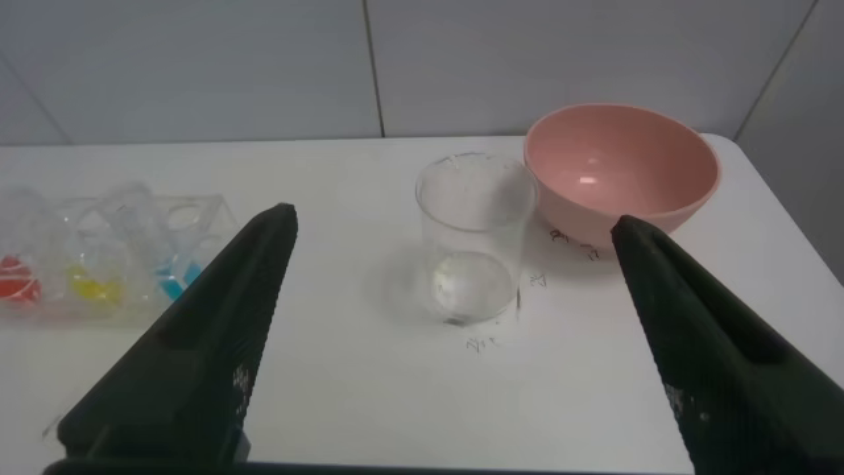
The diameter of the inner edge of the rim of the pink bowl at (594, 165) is 14 cm.
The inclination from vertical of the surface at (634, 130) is 25 deg.
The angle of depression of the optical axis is 48 deg.
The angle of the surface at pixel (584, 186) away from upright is 62 deg.
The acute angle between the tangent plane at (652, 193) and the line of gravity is 52 deg.
